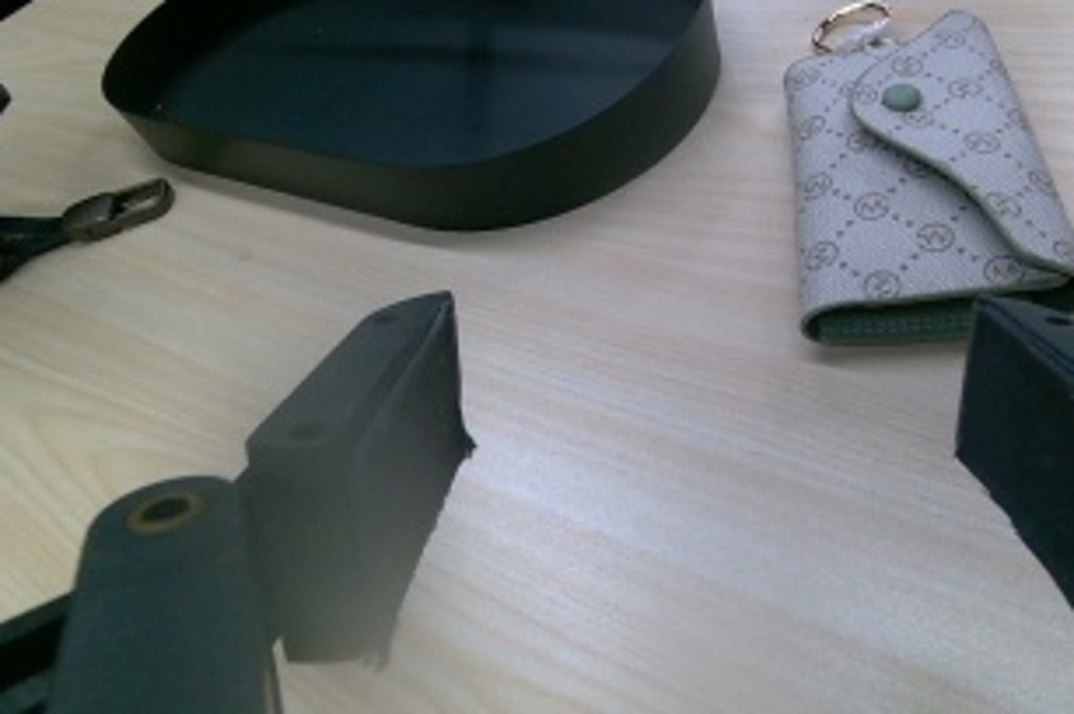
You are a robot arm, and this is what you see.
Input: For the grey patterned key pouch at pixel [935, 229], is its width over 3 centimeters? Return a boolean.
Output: true
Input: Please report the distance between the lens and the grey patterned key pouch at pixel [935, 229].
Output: approx. 18.3 centimeters
